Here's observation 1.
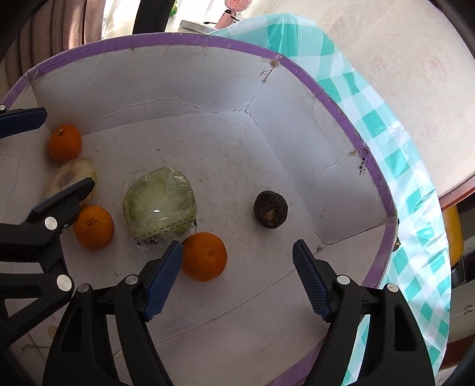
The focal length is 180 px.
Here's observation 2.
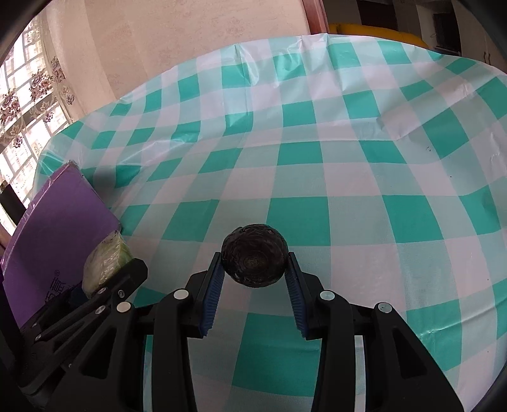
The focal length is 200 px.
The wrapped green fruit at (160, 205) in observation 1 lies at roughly 13 centimeters from the camera.
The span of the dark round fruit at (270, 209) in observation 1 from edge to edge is 4 centimeters.
